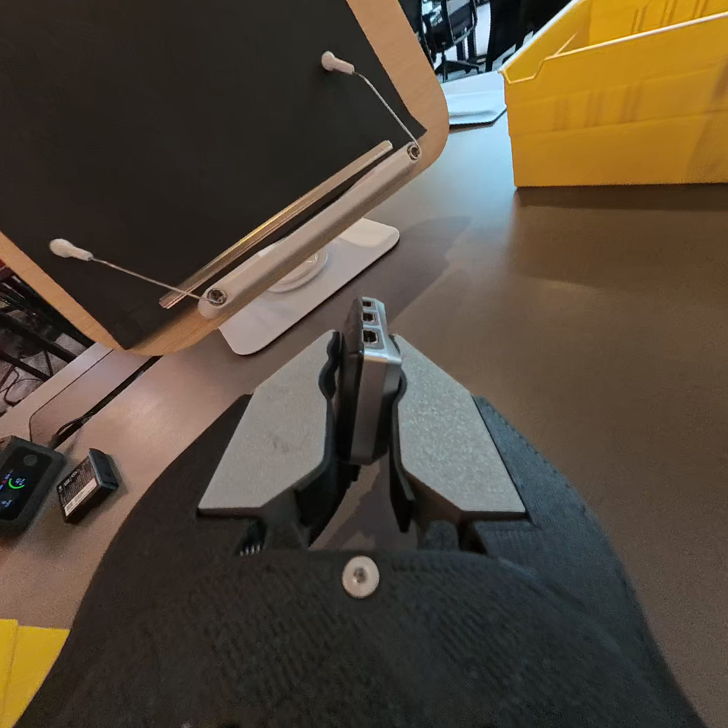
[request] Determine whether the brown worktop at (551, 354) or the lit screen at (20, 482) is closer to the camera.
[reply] brown worktop
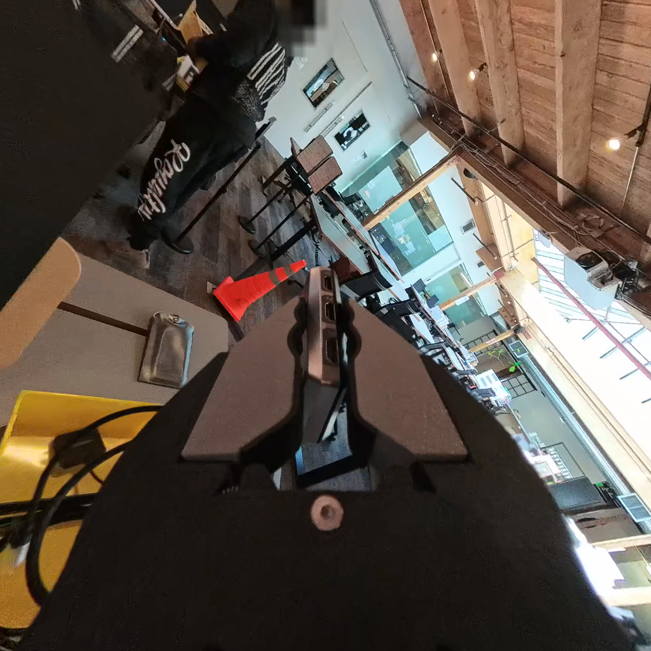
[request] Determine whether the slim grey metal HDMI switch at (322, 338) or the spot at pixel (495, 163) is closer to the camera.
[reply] slim grey metal HDMI switch at (322, 338)
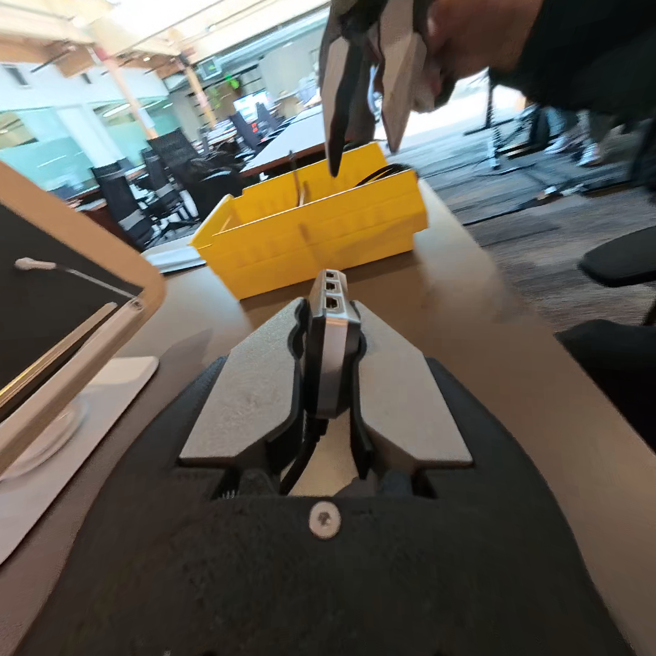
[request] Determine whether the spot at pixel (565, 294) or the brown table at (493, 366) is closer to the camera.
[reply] brown table at (493, 366)
